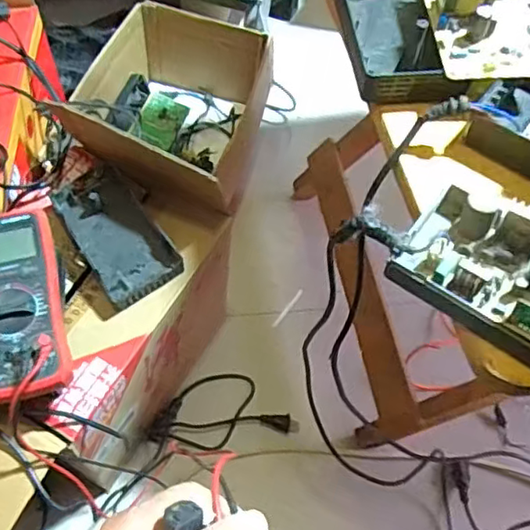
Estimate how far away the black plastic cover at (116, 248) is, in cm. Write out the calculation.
Edges: (82, 178), (153, 291)
Physical size: about 15.6 cm
Size in pixels = sqrt((153 - 82)^2 + (291 - 178)^2) = 133 px
Focal length: about 600 px
Depth = focal length * physical size / size in pixels = 600 * 15.6 / 133 = 70.4 cm
